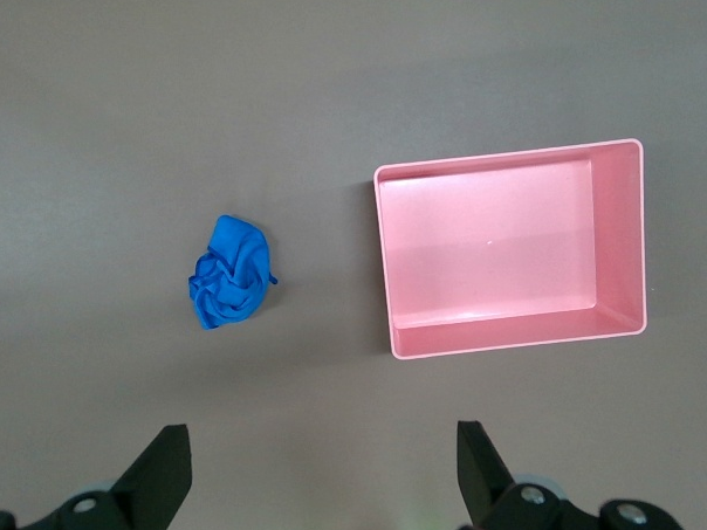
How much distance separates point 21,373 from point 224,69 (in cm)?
54.4

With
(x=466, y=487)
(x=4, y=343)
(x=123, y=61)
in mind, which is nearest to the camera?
(x=466, y=487)

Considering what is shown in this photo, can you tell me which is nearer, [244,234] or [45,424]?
[244,234]

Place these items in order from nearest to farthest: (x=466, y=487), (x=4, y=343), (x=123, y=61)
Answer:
(x=466, y=487)
(x=123, y=61)
(x=4, y=343)

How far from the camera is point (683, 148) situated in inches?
24.49

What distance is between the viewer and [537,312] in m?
0.655

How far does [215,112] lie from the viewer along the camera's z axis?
0.622 metres

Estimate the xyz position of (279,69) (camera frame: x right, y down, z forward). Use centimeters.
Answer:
(-10.1, -26.5, 61.2)

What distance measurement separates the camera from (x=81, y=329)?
668mm

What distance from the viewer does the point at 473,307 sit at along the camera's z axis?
2.150 feet

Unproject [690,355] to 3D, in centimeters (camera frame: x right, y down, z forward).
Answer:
(49.9, 13.4, 66.5)

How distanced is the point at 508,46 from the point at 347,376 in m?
0.514

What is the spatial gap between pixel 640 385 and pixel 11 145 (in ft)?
3.202

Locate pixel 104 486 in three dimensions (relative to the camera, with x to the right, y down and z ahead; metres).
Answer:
(-0.390, 0.347, 0.703)

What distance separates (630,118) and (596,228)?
15.6cm

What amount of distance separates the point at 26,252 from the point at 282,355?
40.0cm

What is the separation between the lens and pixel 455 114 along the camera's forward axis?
61.8cm

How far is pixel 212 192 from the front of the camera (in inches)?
25.14

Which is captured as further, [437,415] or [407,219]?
[437,415]

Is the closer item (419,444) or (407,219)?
(407,219)

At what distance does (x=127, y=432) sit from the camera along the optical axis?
69.0cm

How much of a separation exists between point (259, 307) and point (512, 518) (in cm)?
59.2

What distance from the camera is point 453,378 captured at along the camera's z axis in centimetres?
67.2
